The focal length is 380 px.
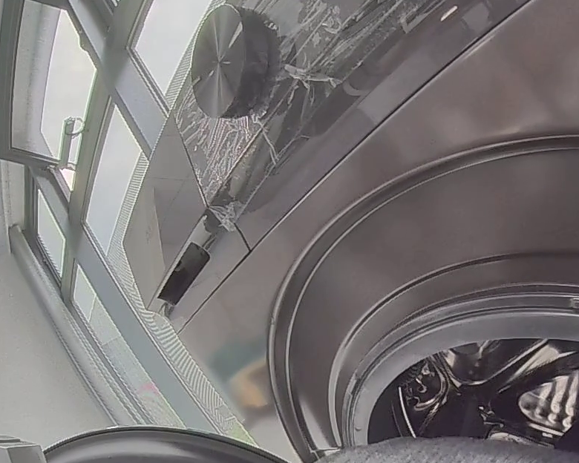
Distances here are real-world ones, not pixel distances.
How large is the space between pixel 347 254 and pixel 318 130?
6.9 cm

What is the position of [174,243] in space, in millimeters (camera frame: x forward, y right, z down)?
(316, -94, 8)

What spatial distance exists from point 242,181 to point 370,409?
0.575 ft

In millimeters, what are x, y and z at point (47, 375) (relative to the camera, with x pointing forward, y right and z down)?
(3133, -2255, 1191)

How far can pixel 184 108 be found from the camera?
0.881 ft

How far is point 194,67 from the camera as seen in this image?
0.738 ft

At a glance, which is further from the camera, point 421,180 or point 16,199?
point 16,199

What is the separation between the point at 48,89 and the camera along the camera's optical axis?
2.245 meters

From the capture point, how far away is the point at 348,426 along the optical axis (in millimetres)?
270

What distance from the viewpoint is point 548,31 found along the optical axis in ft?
0.364

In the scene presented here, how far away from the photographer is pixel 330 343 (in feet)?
0.839

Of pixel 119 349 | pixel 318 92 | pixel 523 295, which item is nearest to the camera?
pixel 523 295

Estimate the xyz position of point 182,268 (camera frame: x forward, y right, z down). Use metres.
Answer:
(0.330, -0.091, 0.030)

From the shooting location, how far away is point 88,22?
5.430ft

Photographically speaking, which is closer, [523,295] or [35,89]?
[523,295]

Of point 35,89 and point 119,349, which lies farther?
point 119,349

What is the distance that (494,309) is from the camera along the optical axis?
0.533ft

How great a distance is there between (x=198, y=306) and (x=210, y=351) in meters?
0.057

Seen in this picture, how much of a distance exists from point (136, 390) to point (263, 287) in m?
3.727

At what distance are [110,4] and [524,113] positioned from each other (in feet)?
6.675

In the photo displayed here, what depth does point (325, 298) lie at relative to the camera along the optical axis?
241mm

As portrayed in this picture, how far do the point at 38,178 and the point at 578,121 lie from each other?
336.3cm

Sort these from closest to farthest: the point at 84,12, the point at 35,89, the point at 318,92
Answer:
the point at 318,92
the point at 84,12
the point at 35,89
